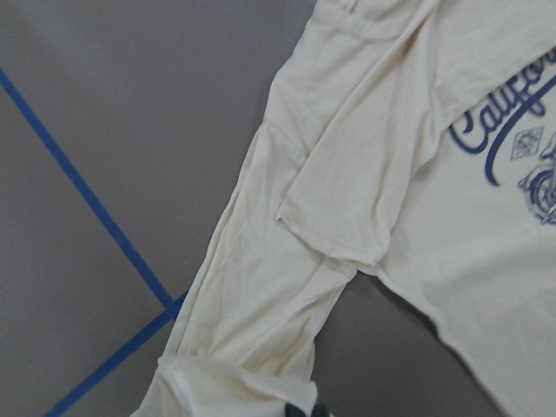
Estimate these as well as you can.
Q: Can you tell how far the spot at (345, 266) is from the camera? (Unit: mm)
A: Approx. 345 millimetres
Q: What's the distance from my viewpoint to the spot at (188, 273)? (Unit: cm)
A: Approx. 35.8 centimetres
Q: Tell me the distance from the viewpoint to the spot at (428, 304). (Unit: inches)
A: Approx. 13.1 inches
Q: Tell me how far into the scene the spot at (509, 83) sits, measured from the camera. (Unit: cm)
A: Approx. 36.0 centimetres
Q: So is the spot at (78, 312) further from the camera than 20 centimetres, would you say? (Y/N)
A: Y
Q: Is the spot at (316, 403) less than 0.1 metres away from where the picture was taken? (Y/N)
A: N
